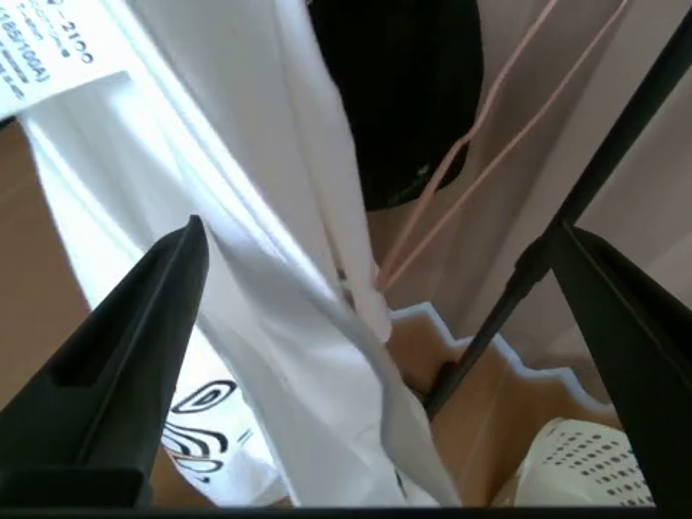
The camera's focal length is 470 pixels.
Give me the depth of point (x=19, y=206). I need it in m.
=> roughly 1.532m
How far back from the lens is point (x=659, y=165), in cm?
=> roughly 69.6cm
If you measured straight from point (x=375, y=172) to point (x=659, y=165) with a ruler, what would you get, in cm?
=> roughly 42.8cm
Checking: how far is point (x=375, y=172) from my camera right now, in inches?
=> roughly 26.3in
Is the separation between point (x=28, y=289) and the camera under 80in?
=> yes
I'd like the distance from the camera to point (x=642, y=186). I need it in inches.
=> roughly 29.1in
